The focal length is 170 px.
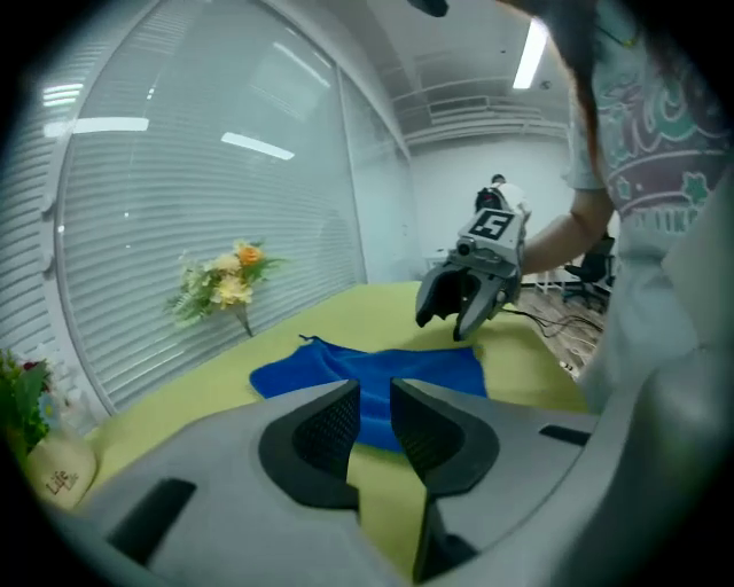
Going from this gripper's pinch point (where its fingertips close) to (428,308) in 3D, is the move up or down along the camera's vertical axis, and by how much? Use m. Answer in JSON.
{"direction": "up", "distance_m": 0.032}

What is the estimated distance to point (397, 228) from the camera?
1616mm

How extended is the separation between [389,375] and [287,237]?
50.8cm

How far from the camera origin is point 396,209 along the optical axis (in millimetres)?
1610

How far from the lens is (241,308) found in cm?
36.1

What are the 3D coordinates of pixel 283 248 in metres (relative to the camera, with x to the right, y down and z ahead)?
(-0.279, -0.142, 0.502)

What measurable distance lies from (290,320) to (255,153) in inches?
20.30

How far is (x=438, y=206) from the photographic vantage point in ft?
8.410

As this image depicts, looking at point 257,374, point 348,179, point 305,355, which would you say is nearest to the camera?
point 257,374

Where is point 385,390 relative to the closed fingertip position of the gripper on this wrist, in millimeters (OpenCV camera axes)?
(8, 61, 78)

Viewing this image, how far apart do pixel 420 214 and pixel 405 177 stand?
72.7 centimetres

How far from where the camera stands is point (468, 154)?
2184 millimetres

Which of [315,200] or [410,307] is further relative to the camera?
[315,200]

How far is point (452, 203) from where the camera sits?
97.46 inches

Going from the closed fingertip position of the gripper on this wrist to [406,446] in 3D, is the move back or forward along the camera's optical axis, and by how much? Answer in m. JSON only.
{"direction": "back", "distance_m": 0.025}

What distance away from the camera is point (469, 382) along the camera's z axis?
0.173m

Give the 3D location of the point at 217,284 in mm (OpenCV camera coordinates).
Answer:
(-308, -16, 277)

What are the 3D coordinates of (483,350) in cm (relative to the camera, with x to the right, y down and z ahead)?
(16.4, 8.5, 22.5)

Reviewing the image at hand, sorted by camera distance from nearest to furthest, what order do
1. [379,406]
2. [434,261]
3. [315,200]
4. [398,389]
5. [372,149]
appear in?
[398,389] → [379,406] → [315,200] → [372,149] → [434,261]

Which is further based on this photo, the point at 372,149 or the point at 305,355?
the point at 372,149

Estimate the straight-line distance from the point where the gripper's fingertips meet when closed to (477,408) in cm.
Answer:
6.2

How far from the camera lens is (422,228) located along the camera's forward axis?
2.728 metres

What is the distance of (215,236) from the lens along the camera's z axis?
0.312 meters

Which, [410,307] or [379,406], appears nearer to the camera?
[379,406]

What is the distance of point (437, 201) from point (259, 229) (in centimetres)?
286.3

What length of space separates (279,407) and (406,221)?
2.169 metres

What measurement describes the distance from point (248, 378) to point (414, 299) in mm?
439
